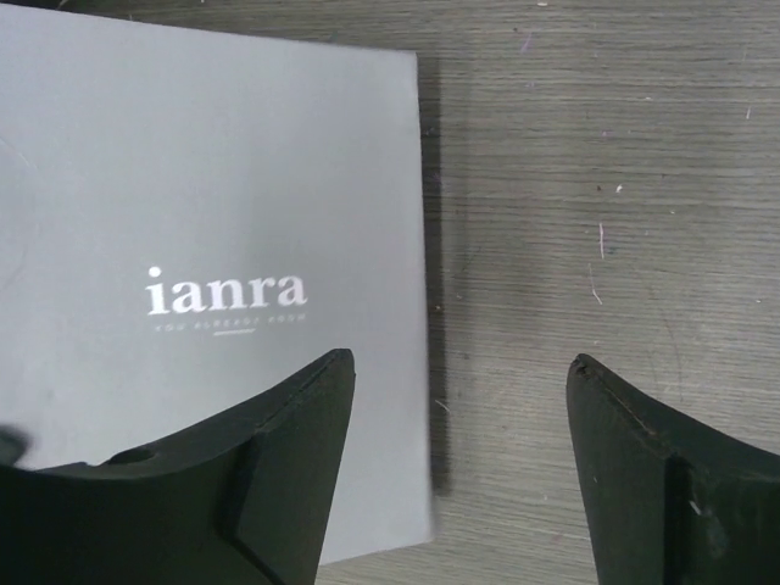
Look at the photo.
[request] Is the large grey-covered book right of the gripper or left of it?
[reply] Left.
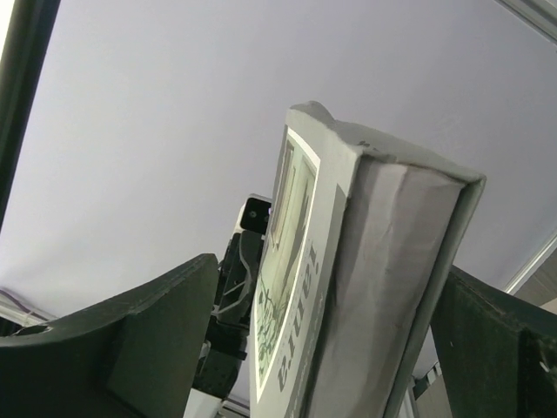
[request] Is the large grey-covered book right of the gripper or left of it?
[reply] Right.
